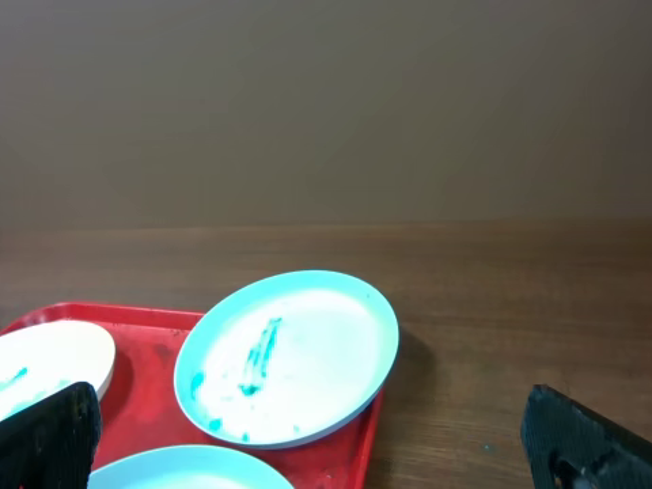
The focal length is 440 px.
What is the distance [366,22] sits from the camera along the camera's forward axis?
0.511 meters

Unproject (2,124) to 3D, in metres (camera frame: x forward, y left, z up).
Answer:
(0.678, 0.517, 0.192)

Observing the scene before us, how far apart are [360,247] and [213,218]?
9.84 inches

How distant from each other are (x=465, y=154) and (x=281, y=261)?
10.54 inches

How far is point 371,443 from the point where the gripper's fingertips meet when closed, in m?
0.216

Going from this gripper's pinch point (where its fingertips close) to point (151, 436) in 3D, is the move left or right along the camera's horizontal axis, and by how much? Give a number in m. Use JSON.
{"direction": "left", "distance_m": 0.126}

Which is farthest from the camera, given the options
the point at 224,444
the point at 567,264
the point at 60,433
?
the point at 567,264

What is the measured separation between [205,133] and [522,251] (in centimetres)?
44.0

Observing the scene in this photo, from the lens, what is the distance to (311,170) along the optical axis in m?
0.611

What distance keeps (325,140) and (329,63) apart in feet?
0.318

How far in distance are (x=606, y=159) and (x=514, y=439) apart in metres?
0.391

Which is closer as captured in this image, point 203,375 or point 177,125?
point 203,375

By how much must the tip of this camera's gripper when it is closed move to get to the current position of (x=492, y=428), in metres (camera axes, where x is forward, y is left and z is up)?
(0.207, -0.116, -0.090)

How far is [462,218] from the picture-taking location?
0.599 meters

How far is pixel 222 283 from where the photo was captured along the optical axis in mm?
524

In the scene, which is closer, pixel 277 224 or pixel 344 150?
pixel 344 150

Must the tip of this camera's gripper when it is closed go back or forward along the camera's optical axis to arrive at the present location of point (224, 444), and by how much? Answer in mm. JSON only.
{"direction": "forward", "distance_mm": 213}

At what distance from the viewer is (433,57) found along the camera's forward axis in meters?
0.515

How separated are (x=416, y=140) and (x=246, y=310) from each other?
310 millimetres

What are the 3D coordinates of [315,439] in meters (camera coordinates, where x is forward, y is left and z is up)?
(0.303, 0.007, -0.134)

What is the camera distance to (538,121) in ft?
1.723

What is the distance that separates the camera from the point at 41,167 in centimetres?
70.2

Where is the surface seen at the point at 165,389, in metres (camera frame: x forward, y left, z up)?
(0.365, 0.135, -0.122)

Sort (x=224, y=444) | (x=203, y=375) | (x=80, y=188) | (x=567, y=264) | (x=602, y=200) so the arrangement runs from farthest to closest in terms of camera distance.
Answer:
(x=80, y=188)
(x=602, y=200)
(x=567, y=264)
(x=203, y=375)
(x=224, y=444)

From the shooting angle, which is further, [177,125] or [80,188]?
[80,188]

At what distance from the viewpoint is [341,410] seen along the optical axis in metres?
0.311

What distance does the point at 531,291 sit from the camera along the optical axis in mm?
441
